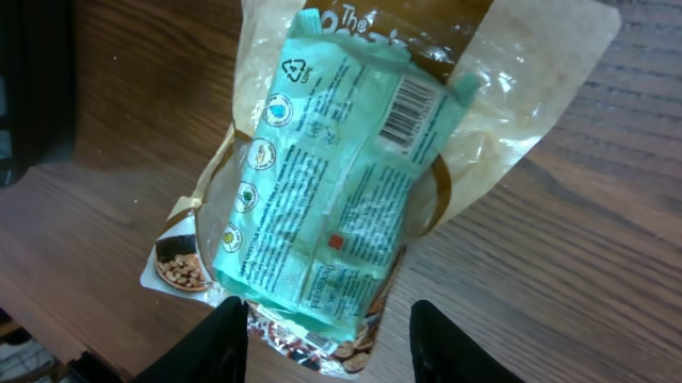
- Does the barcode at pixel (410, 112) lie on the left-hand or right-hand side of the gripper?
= right
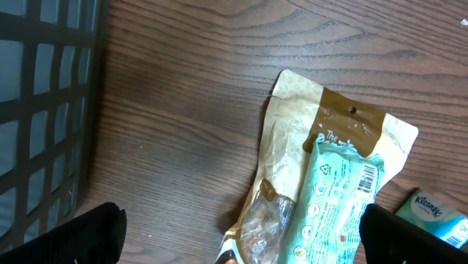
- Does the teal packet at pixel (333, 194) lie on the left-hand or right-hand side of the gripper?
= right
